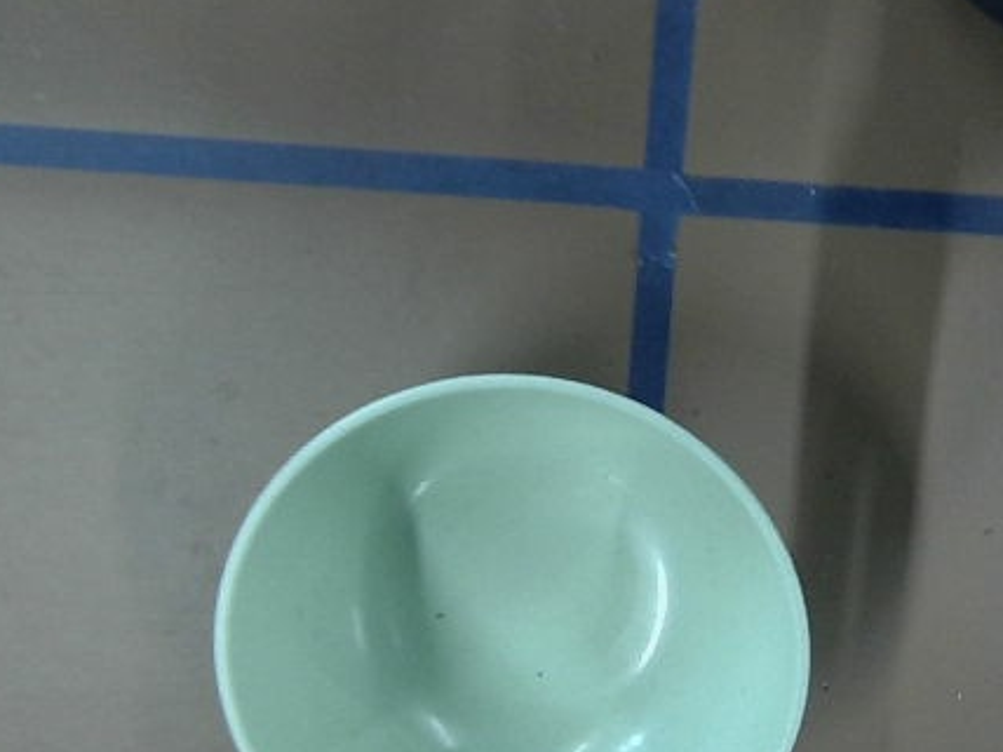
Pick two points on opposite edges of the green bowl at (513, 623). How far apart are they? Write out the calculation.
Physical size ≈ 13.2 cm
Opposite edges: (217, 649), (806, 649)
Size in the image = 806 - 217 = 589 px
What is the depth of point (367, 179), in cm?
27.4
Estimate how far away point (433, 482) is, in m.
0.284
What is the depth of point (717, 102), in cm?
26.9
